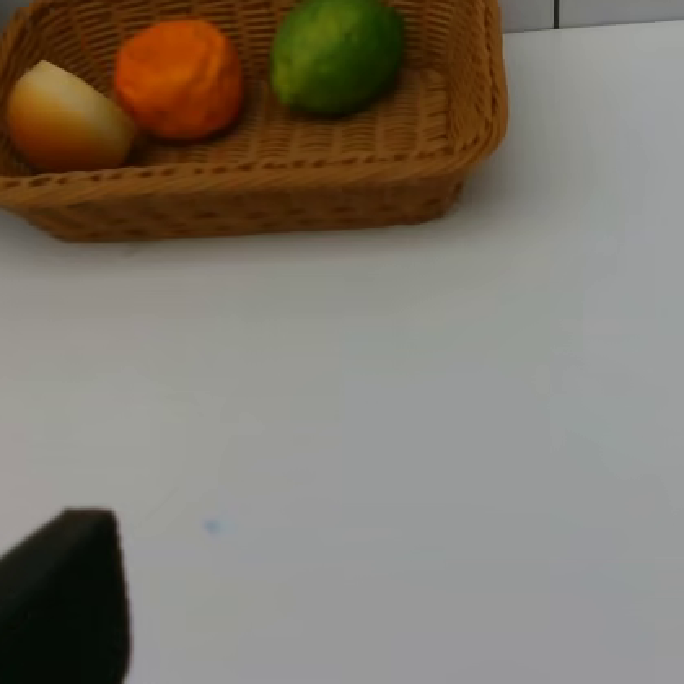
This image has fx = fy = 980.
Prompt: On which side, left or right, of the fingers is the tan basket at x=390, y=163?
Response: Hmm, left.

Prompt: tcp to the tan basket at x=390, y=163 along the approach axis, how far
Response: About 38.0 cm.

